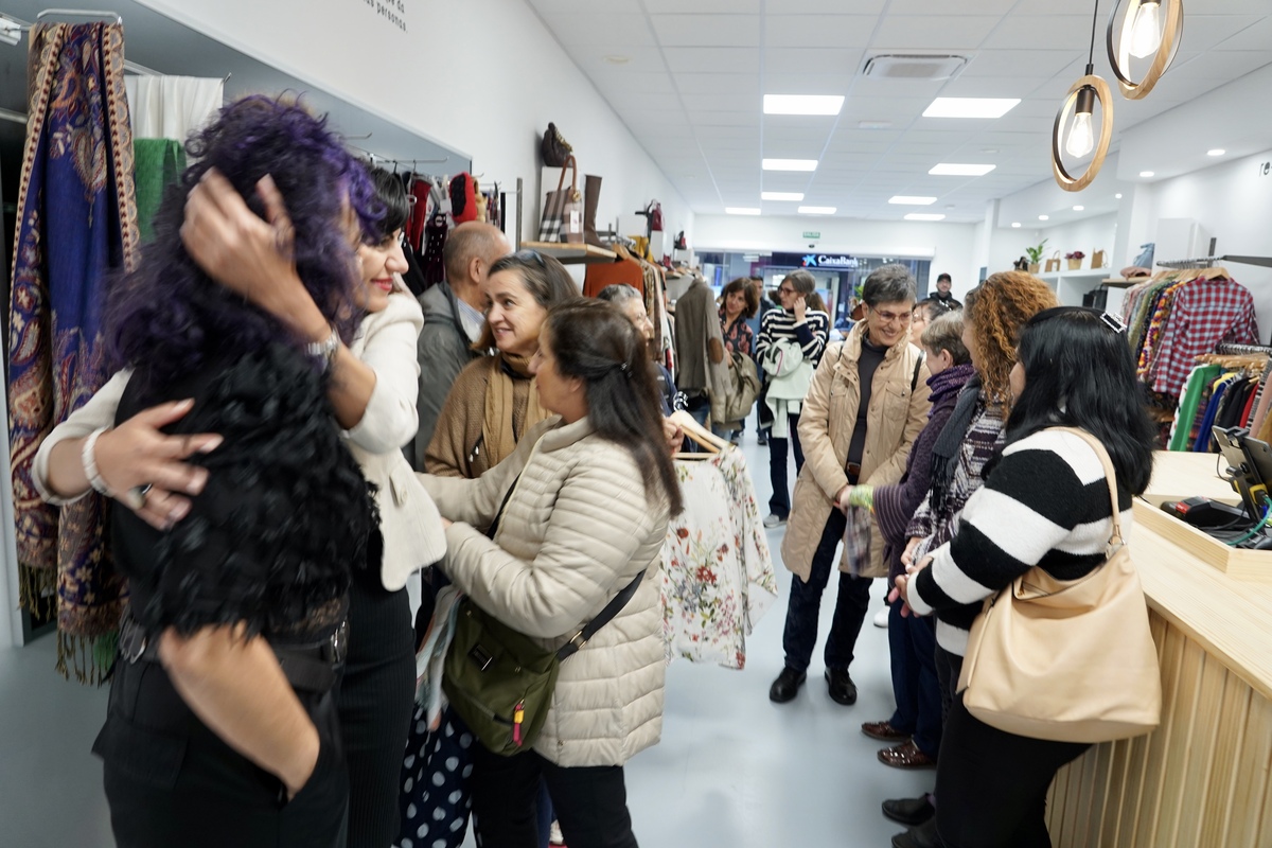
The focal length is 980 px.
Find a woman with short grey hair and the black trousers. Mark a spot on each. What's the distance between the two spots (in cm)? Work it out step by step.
Woman with short grey hair: at (841, 459), depth ≈ 364.3 cm
Black trousers: at (813, 605), depth ≈ 371.8 cm
Difference in the image plane ≈ 56.3 cm
Depth difference = 371.8 - 364.3 = 7.5 cm
Distance = sqrt(difference in the image plane^2 + depth difference^2) = sqrt(56.3^2 + 7.5^2) = 56.8 cm
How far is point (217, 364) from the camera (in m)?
1.273
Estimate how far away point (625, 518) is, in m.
1.970
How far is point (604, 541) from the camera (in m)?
1.945
